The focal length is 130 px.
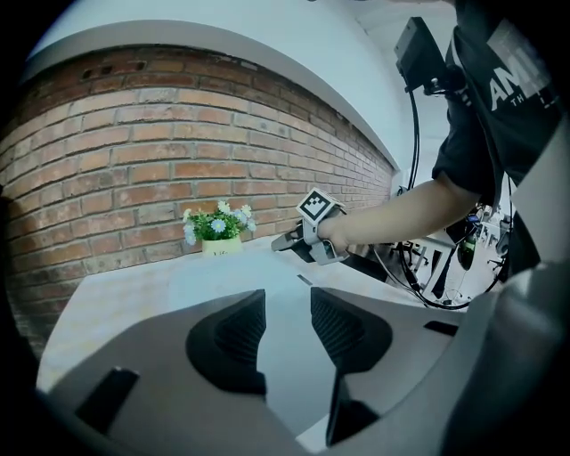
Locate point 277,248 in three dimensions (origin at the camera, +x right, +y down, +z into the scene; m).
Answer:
(-0.023, 0.057, 0.332)

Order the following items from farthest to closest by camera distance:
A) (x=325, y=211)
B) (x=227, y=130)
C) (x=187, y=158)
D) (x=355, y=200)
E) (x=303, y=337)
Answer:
1. (x=355, y=200)
2. (x=227, y=130)
3. (x=187, y=158)
4. (x=325, y=211)
5. (x=303, y=337)

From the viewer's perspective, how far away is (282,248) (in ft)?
1.052

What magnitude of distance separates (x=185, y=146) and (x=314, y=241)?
43.8 cm

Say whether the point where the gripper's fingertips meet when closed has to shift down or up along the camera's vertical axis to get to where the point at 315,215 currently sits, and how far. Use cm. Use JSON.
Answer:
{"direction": "up", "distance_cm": 7.6}

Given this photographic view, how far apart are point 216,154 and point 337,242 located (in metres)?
0.428

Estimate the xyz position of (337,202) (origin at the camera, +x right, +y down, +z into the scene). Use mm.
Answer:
(103, -49, 264)

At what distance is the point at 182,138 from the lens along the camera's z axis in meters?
0.286

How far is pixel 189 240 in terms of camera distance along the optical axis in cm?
29.0

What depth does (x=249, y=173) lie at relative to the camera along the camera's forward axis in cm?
45.5

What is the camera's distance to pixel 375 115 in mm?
727

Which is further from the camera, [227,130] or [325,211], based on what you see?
[227,130]

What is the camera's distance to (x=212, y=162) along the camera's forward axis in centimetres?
36.4

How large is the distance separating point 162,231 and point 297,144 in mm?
608

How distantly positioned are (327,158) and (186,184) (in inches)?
27.30

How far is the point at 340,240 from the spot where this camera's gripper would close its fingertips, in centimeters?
18.4

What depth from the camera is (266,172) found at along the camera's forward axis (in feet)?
1.622

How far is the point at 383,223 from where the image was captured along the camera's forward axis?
0.645ft

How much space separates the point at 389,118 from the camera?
0.977 m

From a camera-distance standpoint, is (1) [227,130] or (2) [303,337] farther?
(1) [227,130]

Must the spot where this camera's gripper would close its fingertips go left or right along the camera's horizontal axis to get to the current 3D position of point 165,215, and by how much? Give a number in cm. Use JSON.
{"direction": "left", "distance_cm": 36.2}

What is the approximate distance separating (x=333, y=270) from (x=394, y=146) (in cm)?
186.9

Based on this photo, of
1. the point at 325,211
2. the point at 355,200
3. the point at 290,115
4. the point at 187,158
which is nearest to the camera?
the point at 325,211

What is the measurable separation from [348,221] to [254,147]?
40.9cm

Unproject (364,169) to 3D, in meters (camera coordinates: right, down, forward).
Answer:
(0.706, -0.514, 1.068)

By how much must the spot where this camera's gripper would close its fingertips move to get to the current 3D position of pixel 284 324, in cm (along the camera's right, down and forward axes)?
(-1.2, 11.3, 8.7)

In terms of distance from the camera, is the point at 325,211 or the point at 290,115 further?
the point at 290,115
